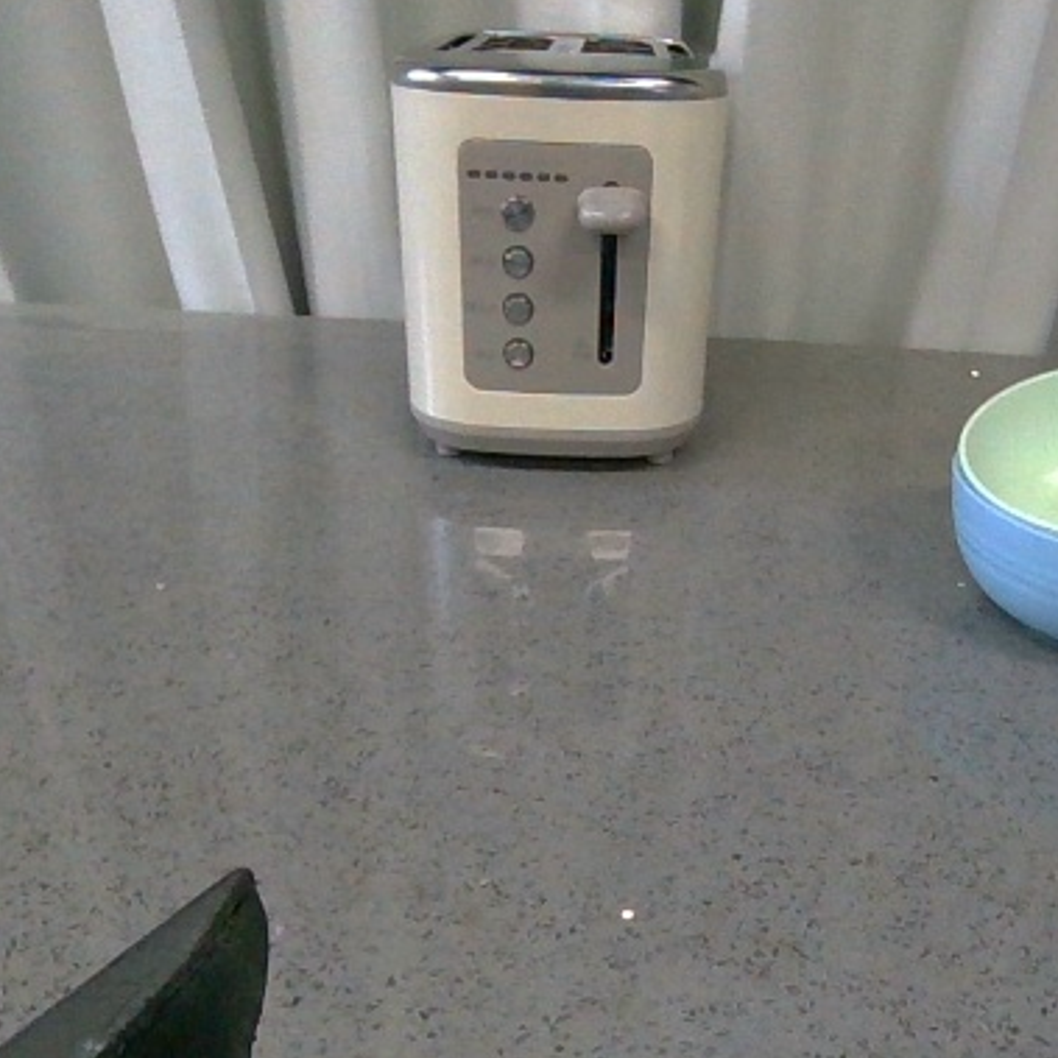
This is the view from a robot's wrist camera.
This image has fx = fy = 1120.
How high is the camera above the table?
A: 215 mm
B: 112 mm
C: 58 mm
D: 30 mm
A: 215 mm
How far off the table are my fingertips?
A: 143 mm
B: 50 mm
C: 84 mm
A: 143 mm
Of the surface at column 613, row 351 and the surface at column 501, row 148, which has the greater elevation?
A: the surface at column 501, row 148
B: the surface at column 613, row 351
A: the surface at column 501, row 148
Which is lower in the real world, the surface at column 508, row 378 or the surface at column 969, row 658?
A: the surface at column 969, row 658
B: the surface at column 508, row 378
A: the surface at column 969, row 658
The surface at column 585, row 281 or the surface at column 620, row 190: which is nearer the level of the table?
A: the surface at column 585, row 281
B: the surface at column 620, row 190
A: the surface at column 585, row 281
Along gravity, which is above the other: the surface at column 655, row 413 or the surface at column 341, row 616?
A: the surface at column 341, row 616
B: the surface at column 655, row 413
B: the surface at column 655, row 413
